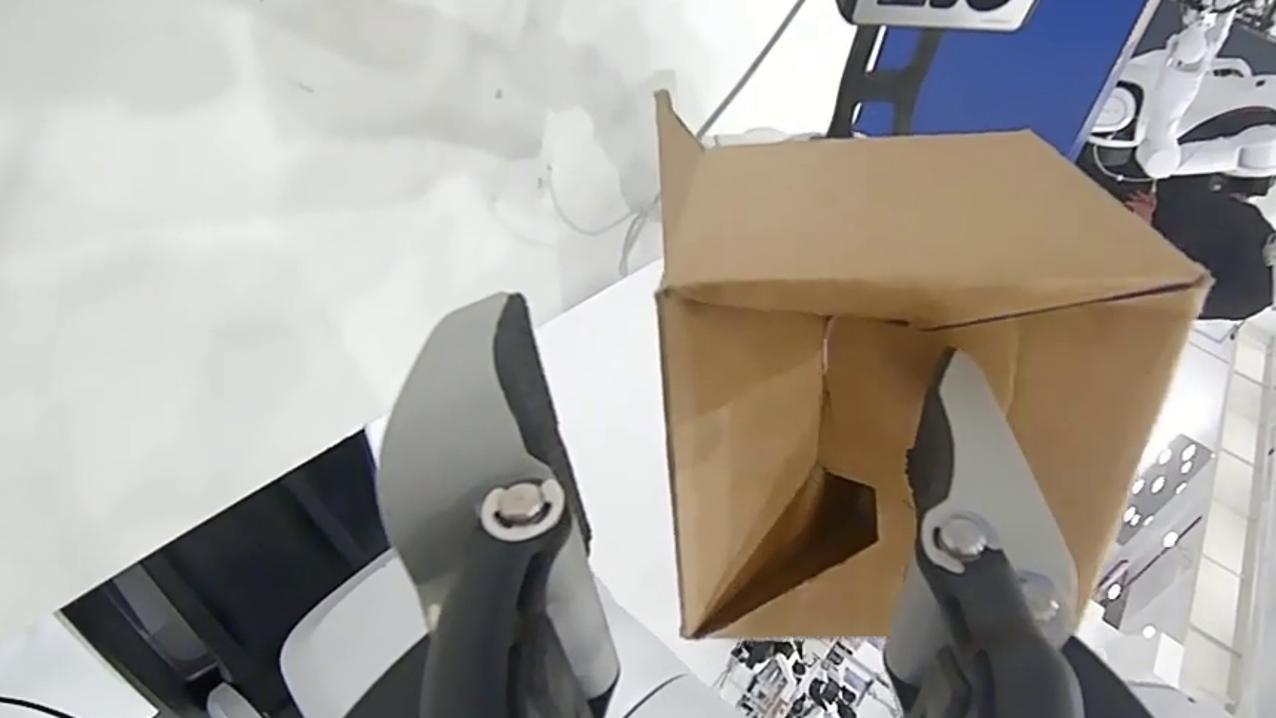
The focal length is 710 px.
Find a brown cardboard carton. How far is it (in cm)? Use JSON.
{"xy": [820, 266], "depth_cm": 11.7}
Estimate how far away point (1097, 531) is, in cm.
13.6
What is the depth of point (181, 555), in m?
0.688
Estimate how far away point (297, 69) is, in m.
0.219
